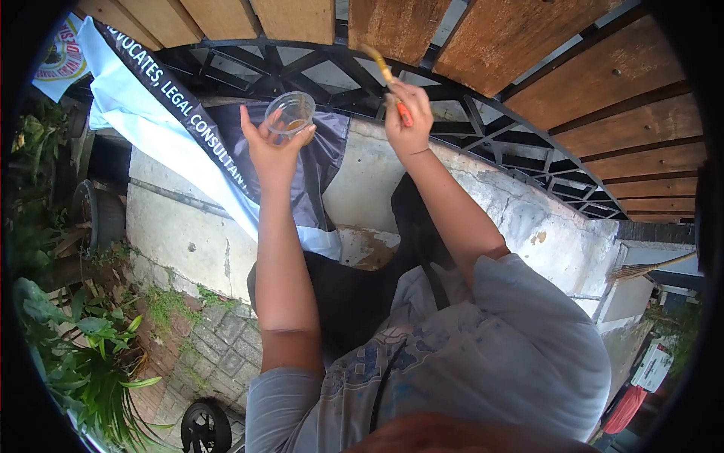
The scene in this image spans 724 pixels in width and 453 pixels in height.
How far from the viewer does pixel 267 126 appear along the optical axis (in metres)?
0.356

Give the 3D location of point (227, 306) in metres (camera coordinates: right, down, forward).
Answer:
(-0.572, 0.373, 0.836)

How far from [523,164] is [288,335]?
82.6 centimetres

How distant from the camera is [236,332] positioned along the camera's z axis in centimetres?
89.0

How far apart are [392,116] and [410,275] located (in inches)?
12.46

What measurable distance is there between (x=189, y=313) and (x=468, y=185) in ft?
4.577

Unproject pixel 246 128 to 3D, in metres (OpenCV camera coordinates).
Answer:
(-0.186, -0.151, 0.326)

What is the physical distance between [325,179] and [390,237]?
0.998 feet

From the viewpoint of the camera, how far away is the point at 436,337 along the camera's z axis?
244mm

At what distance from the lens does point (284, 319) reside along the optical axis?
0.341 meters

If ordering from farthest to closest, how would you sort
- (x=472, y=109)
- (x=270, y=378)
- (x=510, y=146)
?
(x=510, y=146), (x=472, y=109), (x=270, y=378)

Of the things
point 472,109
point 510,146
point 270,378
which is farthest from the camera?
point 510,146

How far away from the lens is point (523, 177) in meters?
0.721

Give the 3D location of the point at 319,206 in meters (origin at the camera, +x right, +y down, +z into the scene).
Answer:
(-0.132, -0.045, 0.750)

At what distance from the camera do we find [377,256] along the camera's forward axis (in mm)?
831

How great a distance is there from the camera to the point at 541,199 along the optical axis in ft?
2.703

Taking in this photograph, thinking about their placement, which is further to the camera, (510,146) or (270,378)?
(510,146)

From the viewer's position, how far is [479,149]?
744 mm

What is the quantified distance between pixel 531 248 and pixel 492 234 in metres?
0.797

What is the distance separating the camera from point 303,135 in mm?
360

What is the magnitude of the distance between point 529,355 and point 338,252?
2.314 feet

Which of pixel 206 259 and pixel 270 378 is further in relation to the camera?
pixel 206 259
